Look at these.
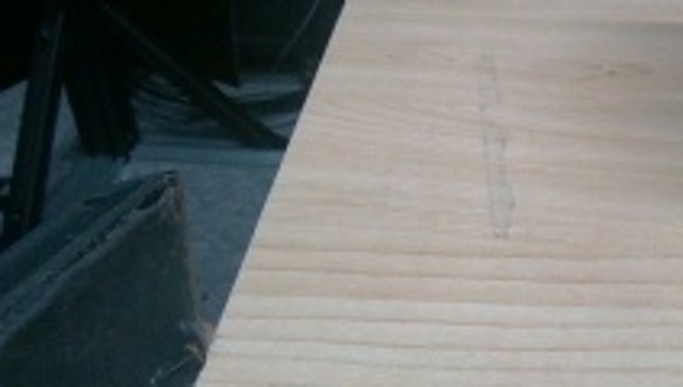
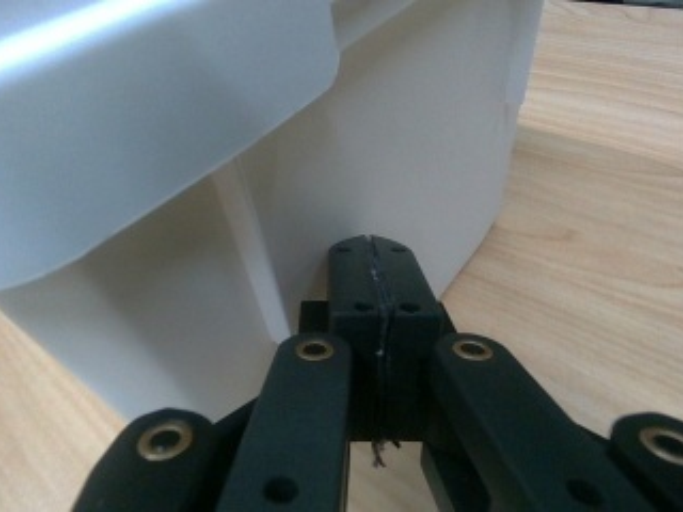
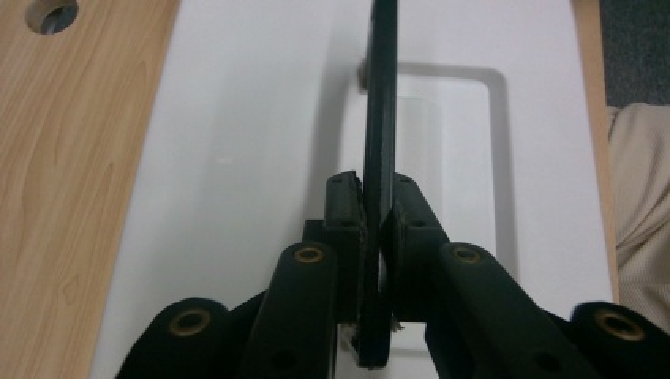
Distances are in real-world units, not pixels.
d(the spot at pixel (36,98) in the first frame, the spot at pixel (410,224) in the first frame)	1.2 m.
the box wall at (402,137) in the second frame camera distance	0.1 m.
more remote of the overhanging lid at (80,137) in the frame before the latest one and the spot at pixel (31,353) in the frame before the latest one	The spot at pixel (31,353) in the frame before the latest one.
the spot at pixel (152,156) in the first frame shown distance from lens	1.5 m.
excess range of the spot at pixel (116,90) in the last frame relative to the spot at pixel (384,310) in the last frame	0.2 m.
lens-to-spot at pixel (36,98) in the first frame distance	1.3 m.
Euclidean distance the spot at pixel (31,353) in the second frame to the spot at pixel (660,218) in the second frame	0.3 m.
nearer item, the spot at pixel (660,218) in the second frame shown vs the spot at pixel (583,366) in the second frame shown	The spot at pixel (583,366) in the second frame shown.
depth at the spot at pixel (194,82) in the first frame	1.4 m.
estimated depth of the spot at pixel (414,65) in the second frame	0.1 m.
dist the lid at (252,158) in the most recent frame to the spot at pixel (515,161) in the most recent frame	0.2 m.
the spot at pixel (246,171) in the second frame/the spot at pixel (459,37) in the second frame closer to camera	The spot at pixel (246,171) in the second frame.
